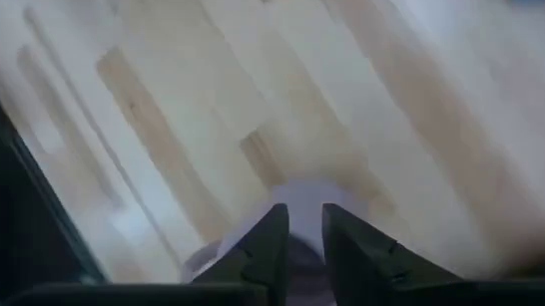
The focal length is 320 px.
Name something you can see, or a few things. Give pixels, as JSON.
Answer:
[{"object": "mug", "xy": [304, 276]}]

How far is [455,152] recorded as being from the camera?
239 mm

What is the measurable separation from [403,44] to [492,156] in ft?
0.343

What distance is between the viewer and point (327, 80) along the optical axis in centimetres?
26.2

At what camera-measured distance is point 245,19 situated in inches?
10.88

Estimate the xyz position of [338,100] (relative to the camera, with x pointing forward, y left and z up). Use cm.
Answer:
(26.1, -5.3, 4.2)

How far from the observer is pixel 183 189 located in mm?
319

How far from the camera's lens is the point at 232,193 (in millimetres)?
303

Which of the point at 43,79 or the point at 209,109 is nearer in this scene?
the point at 209,109

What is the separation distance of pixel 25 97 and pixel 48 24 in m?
0.089

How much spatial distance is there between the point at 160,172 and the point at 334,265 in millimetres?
269

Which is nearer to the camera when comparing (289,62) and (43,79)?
(289,62)

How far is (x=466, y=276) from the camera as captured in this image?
0.247 m

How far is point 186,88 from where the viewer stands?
303 mm

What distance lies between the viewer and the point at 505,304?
0.113 feet

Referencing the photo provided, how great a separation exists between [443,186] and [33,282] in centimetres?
47.3

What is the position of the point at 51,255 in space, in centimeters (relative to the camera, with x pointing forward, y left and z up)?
(38.4, 26.5, -12.3)

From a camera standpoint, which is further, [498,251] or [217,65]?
[217,65]
